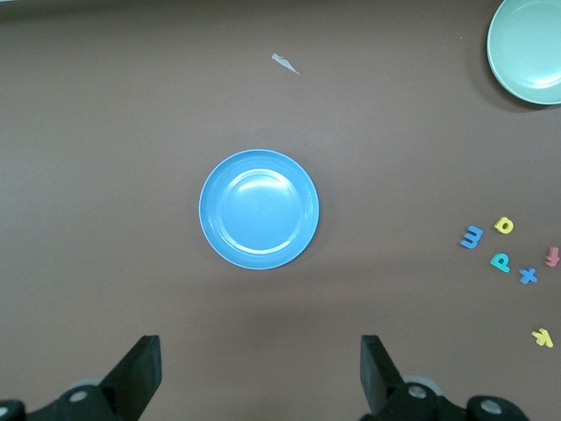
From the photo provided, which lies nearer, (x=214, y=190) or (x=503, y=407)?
(x=503, y=407)

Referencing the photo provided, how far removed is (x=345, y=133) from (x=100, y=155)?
0.425m

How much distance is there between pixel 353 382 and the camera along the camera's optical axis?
0.596 m

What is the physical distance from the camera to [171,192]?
58.6cm

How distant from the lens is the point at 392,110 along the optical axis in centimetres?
56.9

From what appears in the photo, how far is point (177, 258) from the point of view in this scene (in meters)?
0.592

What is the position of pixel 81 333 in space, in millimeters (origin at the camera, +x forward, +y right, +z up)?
(604, -361, -214)

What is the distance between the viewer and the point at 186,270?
59.2cm

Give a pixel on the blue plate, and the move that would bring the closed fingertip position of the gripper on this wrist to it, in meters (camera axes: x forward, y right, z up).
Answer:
[259,209], offset (0.411, -0.029, 0.071)

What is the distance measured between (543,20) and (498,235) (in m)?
0.355

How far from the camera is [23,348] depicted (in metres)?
0.608

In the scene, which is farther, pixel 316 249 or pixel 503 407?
pixel 316 249

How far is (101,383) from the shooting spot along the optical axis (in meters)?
0.114

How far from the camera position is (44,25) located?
576 millimetres

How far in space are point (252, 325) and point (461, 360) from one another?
1.214 feet

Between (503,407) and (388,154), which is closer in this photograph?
(503,407)

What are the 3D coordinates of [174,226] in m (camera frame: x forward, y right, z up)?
(0.589, -0.188, -0.021)

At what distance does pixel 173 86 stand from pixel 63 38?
0.680ft
